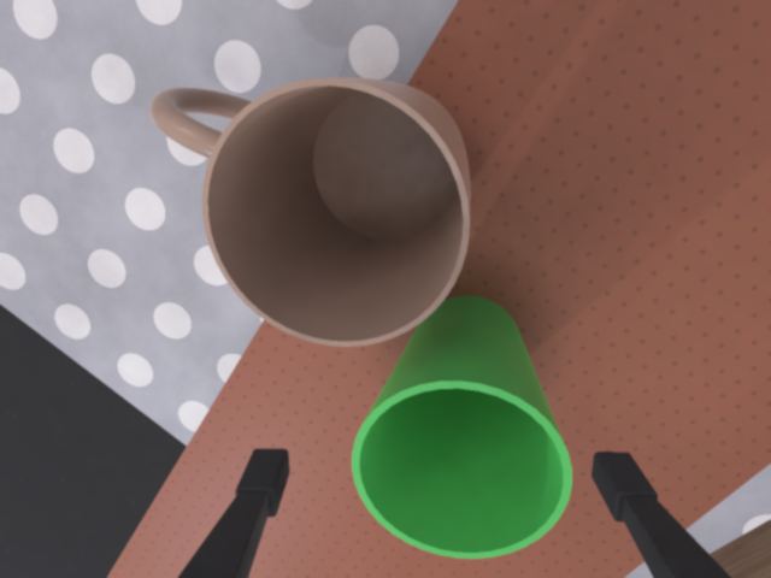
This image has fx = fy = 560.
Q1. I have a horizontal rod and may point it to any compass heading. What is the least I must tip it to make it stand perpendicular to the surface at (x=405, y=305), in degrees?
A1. 1 deg

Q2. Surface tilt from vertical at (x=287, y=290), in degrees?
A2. 1 deg

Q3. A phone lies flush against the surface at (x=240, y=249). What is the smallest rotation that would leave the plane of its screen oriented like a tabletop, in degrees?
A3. 89 deg

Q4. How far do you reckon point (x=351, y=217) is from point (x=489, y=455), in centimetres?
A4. 13.2 cm

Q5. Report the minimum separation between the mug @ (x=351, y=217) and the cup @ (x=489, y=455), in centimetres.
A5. 2.1 cm

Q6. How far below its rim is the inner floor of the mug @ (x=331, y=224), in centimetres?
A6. 10.4 cm

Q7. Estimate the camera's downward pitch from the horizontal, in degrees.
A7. 66 deg

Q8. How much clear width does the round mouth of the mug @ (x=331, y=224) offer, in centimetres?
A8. 8.1 cm

